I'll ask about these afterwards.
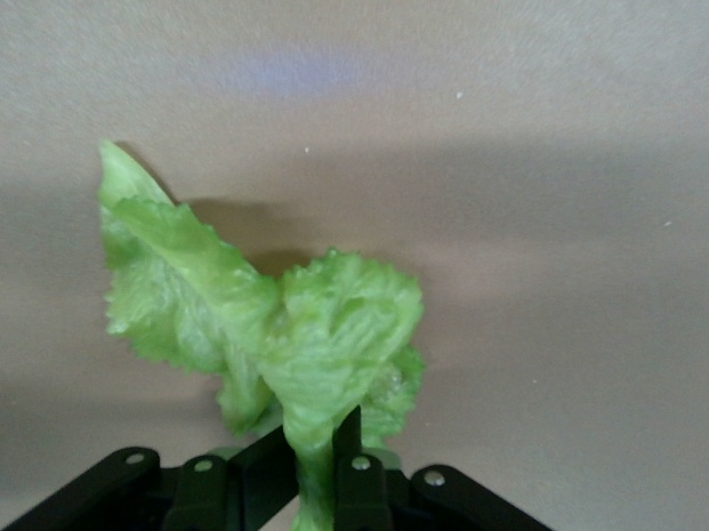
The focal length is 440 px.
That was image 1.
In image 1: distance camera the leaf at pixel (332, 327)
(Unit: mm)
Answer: It's roughly 124 mm from the lens.
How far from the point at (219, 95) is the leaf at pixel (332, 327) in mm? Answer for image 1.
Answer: My estimate is 74 mm.
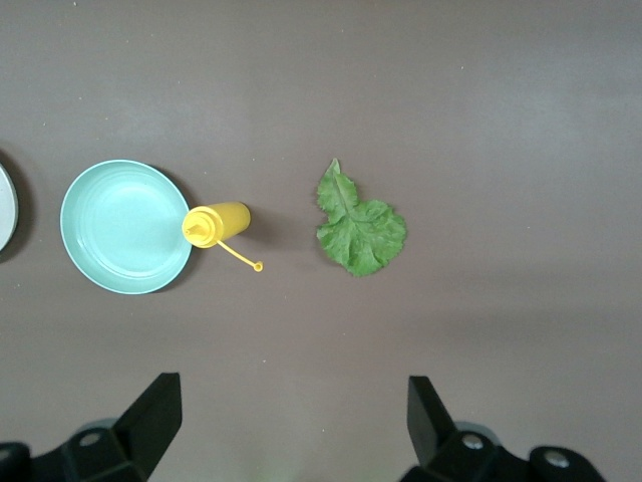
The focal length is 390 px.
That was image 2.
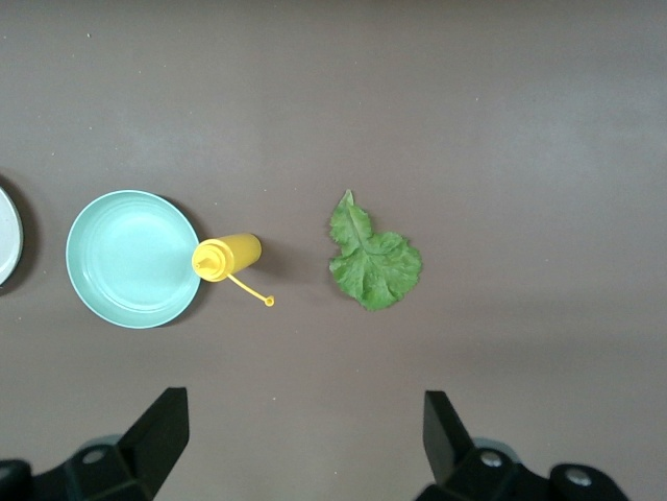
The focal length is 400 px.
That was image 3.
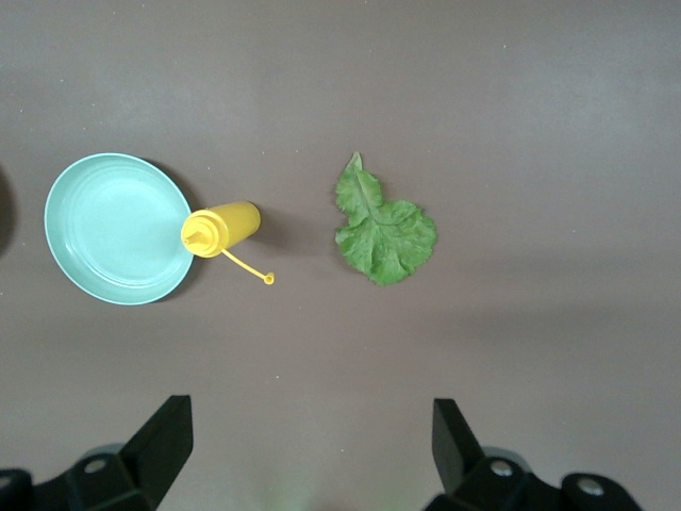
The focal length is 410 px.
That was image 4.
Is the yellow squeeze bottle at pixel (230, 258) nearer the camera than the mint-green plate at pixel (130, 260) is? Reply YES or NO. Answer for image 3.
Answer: YES
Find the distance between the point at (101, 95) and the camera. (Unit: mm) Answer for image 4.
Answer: It's 515 mm away.
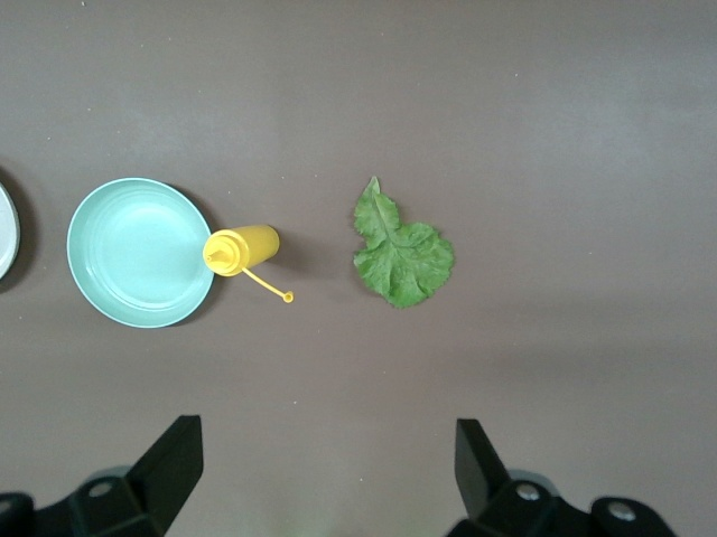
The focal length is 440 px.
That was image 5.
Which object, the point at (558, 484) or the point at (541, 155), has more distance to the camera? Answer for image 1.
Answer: It's the point at (558, 484).
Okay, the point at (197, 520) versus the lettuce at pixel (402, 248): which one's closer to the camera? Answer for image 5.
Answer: The lettuce at pixel (402, 248), it seems.
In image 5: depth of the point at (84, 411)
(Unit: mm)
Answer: Maybe 631 mm.
